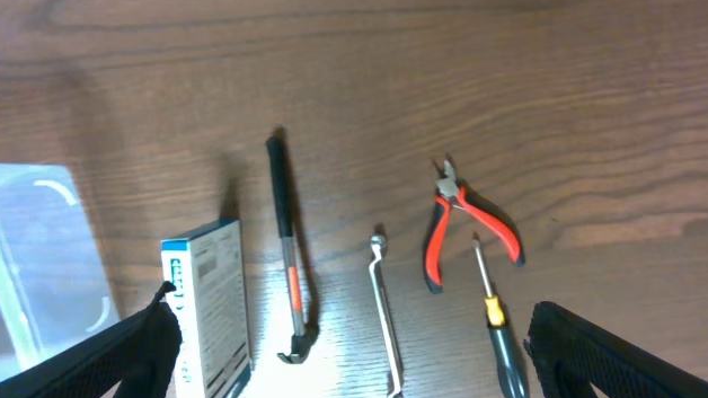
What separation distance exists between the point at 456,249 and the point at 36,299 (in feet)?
1.29

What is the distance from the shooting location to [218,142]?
1.022 ft

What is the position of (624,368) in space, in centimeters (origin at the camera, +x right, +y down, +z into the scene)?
(4.9, 3.0, 6.6)

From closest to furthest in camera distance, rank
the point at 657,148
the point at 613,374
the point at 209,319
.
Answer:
the point at 613,374, the point at 209,319, the point at 657,148

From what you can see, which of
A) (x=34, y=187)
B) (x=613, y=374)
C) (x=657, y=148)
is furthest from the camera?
(x=34, y=187)

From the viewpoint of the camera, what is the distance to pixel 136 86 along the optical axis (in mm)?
309

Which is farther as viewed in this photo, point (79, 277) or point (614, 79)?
point (79, 277)

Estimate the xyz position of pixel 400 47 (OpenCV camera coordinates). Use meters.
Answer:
(0.037, -0.120, 0.291)

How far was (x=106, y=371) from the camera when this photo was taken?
0.07 metres

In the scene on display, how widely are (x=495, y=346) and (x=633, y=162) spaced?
0.607 feet

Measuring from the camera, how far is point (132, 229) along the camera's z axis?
0.33 meters

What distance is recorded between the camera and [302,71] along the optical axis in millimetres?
299

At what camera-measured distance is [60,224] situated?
13.05 inches

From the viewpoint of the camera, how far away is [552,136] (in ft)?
0.96

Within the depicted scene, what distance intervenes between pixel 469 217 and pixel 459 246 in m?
0.03

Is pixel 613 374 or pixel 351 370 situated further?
pixel 351 370

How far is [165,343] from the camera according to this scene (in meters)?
0.09

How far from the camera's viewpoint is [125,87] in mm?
310

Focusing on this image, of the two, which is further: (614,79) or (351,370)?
(351,370)

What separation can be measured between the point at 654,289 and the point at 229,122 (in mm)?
381

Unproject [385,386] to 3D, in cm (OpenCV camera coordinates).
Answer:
(2.8, 17.0, 33.2)

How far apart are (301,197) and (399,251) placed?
9.6cm

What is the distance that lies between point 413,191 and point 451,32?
129mm
